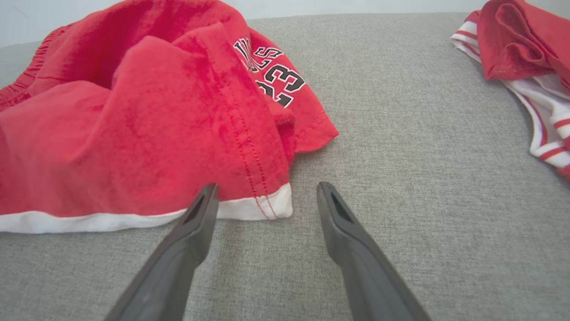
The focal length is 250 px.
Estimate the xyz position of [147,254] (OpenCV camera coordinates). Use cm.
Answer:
(-7.2, 4.9, 12.4)

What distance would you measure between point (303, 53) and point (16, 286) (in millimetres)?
262

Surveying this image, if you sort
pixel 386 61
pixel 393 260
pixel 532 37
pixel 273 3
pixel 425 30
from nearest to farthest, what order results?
pixel 393 260 → pixel 532 37 → pixel 386 61 → pixel 425 30 → pixel 273 3

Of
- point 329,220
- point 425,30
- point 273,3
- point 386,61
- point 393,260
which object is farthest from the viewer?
point 273,3

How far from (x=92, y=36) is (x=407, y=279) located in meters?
0.23

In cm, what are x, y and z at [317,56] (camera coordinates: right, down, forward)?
(3.0, -9.5, 22.9)

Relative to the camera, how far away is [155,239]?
0.13 m

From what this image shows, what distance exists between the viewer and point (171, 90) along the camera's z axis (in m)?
0.11

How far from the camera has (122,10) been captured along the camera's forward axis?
160 mm

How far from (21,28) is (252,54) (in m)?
0.77

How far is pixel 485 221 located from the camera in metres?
0.12

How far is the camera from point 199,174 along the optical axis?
4.30 inches

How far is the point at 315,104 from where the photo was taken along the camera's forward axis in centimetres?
16.1

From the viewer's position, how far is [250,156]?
0.357 ft

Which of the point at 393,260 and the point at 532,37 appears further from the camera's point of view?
the point at 532,37

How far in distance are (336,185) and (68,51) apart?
7.60 inches

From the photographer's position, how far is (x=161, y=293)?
5.9cm

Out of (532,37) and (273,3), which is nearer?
(532,37)

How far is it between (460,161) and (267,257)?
0.12 meters

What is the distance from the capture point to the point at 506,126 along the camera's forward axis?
163mm

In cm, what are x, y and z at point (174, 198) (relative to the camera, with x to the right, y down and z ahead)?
(-5.1, 1.8, 11.2)

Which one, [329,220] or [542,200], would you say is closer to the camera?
[329,220]

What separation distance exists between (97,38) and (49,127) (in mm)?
87
